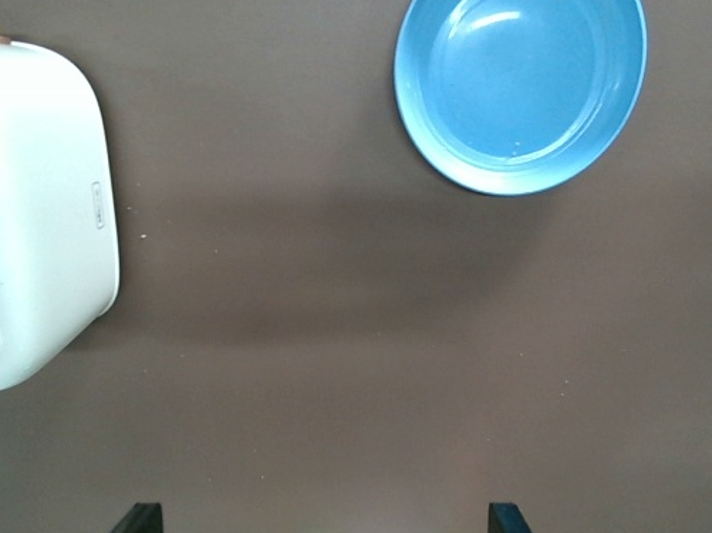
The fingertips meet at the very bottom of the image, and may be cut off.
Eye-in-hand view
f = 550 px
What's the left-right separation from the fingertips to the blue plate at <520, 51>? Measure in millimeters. Should be 137 mm right.
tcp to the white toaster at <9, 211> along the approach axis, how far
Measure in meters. 0.176 m in the pointing direction.
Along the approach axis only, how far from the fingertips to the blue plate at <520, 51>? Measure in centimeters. 30.1 cm more.
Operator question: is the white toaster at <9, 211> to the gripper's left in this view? Yes
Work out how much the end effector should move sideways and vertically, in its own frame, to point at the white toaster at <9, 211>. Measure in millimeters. You'd move 205 mm left and 105 mm up.
